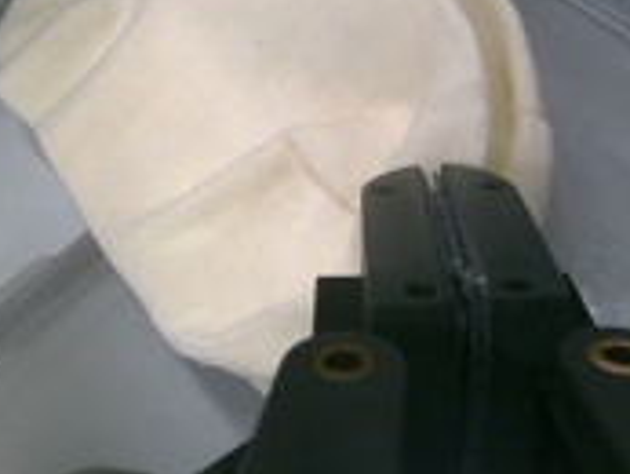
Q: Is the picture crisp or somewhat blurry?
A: Somewhat blurry
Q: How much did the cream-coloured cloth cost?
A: The photo can't show what the cloth cost.
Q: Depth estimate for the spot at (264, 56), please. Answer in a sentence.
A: In camera coordinates, the spot at (264, 56) has a depth of 12.9 cm.
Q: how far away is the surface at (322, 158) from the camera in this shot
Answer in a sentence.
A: The picture puts the surface at (322, 158) at a depth of 11.6 cm.
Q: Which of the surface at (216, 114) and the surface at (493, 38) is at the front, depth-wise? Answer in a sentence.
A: Between the surface at (493, 38) and the surface at (216, 114), the nearer to the camera turns out to be the surface at (493, 38).
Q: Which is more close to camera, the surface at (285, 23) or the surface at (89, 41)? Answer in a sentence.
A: Checking the surface at (285, 23) against the surface at (89, 41), the one with less depth is the surface at (285, 23).
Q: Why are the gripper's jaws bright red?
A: The gripper's jaws aren't red; they're black.
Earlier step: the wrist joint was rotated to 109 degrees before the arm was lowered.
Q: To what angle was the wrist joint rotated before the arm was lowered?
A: 109 degrees
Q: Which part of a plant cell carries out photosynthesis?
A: The chloroplast
